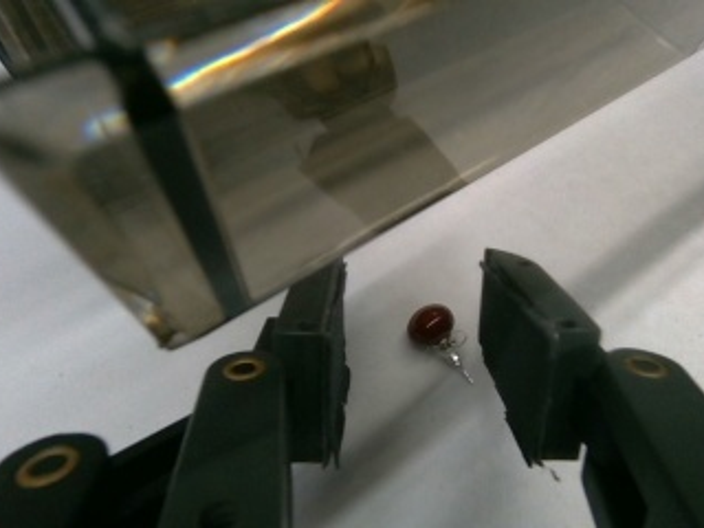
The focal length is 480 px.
- What's the camera's distance to the small red-headed earring at 432,324, in m? Just the number.
= 0.11
- For point 163,366 and point 247,359, which is farther from the camera?
= point 163,366
- I want to know how far point 5,282 is from the camera. (in m) Just the number.
= 0.12
- Need depth of point 350,346 from the camera. (in m) Just the number.
= 0.12
